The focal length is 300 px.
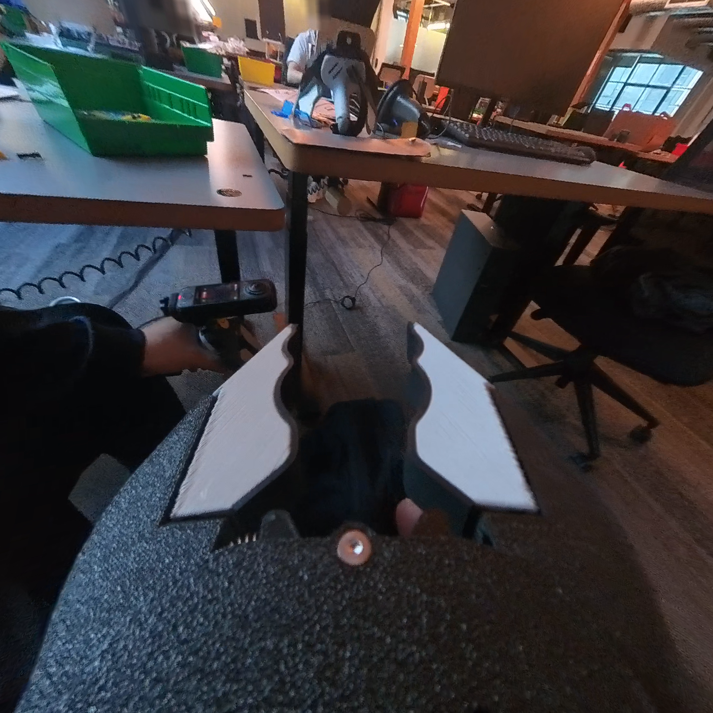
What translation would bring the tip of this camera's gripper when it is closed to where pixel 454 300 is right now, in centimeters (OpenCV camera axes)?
(46.1, -24.6, 125.1)

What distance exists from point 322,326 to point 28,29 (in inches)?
77.91

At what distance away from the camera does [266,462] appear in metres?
0.071

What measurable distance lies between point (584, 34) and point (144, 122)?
51.16 inches

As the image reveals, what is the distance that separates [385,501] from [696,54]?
305.44 inches

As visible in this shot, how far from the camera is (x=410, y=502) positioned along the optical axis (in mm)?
401

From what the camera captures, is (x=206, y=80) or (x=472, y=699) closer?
(x=472, y=699)

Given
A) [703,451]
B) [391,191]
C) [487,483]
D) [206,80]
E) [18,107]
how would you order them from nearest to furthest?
1. [487,483]
2. [18,107]
3. [703,451]
4. [206,80]
5. [391,191]

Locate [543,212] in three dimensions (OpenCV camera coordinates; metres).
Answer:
(0.718, -0.553, 1.147)

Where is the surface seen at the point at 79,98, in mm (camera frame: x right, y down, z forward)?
(-546, -508, 590)

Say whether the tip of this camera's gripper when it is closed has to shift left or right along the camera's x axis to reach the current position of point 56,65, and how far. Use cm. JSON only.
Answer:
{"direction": "left", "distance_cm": 55.5}

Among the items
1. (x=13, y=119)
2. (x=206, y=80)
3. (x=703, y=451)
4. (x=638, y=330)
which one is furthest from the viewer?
(x=206, y=80)

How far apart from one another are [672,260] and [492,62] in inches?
32.58

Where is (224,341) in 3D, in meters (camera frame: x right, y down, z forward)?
(-0.169, -0.020, 0.384)

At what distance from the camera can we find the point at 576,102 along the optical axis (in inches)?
193.41

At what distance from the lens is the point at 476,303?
1.286m

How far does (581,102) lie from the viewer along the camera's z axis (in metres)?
4.952

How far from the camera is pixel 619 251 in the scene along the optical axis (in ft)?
3.264

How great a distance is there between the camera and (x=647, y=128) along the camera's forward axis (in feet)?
9.212

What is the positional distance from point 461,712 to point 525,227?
1.489 metres

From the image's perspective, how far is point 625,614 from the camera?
0.047 m

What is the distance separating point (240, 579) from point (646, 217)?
148.5 centimetres

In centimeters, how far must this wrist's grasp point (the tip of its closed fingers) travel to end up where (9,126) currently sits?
76.3

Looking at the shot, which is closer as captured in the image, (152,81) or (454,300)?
(152,81)

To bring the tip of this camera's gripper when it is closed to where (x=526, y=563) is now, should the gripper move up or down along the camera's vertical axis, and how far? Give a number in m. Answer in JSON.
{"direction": "down", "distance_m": 0.051}

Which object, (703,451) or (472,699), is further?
(703,451)

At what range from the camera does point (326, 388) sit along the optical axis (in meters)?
1.082
